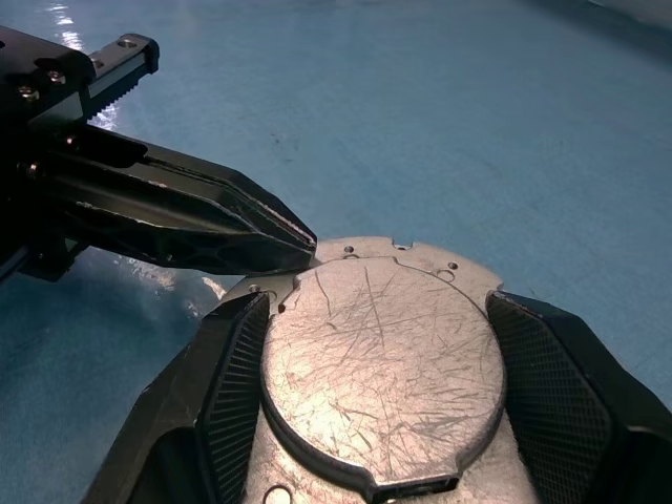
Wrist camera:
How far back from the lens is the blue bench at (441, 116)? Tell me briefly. Looks like 25.9 cm.
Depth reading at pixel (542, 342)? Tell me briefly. Roughly 7.8 cm.
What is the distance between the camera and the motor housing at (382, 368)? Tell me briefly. Its depth is about 8.9 cm.
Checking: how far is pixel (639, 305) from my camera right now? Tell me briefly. 16.8 cm or so.
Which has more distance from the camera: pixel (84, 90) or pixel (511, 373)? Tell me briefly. Pixel (84, 90).
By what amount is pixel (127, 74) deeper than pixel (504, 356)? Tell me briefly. Pixel (127, 74) is farther by 3.9 cm.
